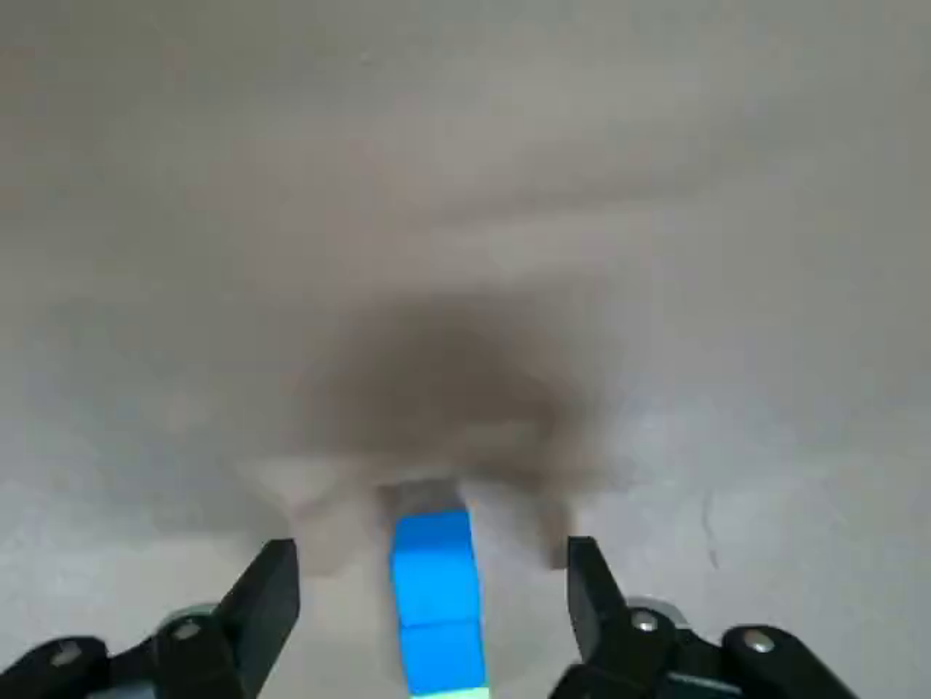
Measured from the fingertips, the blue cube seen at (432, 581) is 0.8 inches away.
